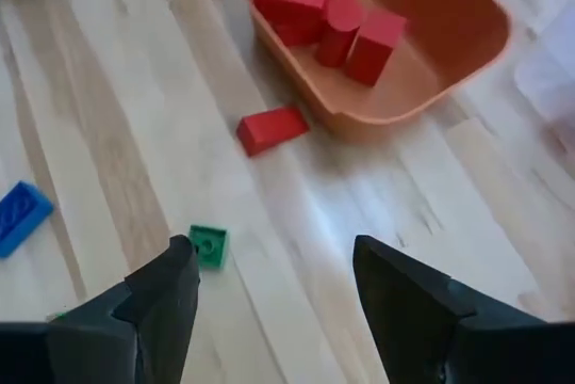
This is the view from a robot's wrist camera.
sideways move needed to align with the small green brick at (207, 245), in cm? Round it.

left: 4 centimetres

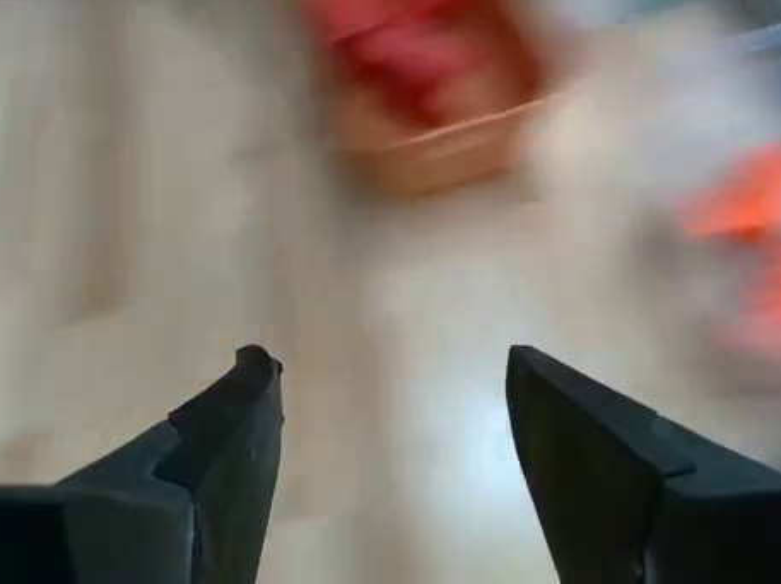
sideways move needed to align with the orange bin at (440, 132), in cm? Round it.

right: 5 centimetres

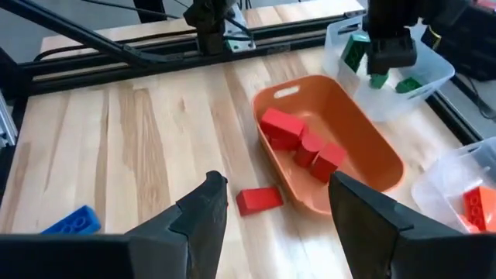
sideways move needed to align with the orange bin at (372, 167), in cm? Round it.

right: 17 centimetres

